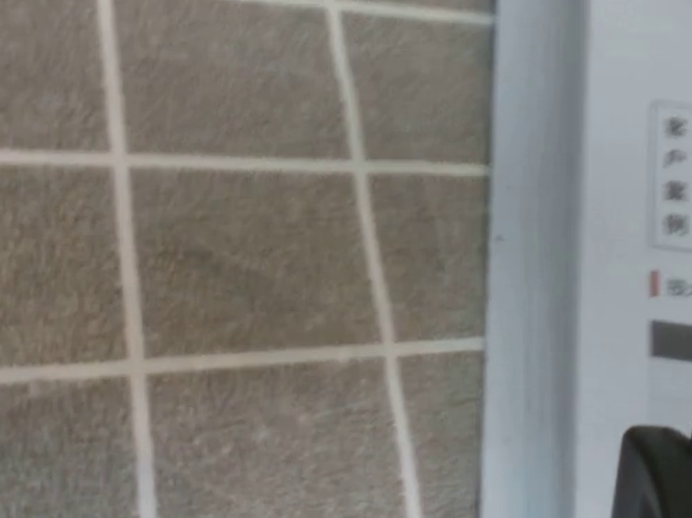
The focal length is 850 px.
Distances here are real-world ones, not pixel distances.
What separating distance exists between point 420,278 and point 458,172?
2.9 centimetres

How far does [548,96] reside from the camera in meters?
0.210

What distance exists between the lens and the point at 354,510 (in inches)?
6.14

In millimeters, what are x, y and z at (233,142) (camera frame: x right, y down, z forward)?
(-23, -24, 175)

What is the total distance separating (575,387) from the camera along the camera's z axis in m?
0.174

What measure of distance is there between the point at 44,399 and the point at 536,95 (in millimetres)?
134

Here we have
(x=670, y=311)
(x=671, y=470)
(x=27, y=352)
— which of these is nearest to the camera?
(x=671, y=470)

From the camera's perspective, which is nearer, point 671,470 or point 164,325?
point 671,470

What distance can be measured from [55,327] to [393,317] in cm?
6.5

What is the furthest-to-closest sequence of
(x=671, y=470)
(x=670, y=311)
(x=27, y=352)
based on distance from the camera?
(x=670, y=311) > (x=27, y=352) > (x=671, y=470)

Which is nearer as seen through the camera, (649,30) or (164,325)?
(164,325)

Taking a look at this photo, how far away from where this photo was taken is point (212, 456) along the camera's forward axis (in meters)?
0.150

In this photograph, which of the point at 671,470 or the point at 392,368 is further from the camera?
the point at 392,368

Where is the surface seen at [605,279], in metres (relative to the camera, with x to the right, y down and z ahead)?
(0.056, 0.004, 0.183)

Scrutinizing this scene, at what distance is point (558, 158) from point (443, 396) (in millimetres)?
66

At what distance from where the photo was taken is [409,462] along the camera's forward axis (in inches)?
6.43

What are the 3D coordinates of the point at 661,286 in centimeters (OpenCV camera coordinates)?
(6.7, 0.6, 18.2)

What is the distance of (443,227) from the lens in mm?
186

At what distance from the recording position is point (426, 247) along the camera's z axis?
183mm

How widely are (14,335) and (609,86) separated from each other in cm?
14.0

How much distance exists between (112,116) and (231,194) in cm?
2.8

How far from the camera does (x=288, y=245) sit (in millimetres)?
171

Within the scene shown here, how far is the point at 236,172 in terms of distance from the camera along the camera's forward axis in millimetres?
173
